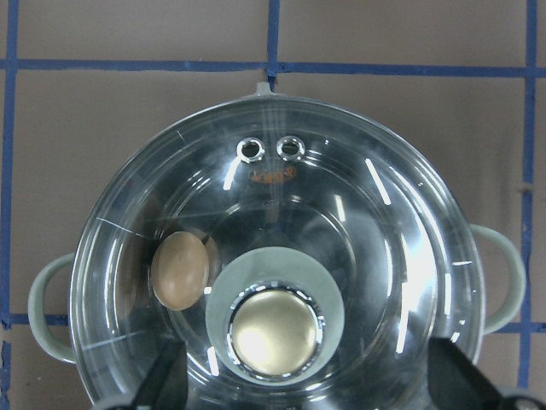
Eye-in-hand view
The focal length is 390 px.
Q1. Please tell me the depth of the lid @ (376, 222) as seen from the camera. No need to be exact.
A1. Approx. 287 millimeters

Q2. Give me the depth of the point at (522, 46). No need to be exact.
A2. Approx. 363 millimeters

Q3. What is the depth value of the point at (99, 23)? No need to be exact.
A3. Approx. 364 millimeters

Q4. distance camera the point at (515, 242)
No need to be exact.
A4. Approx. 364 millimeters

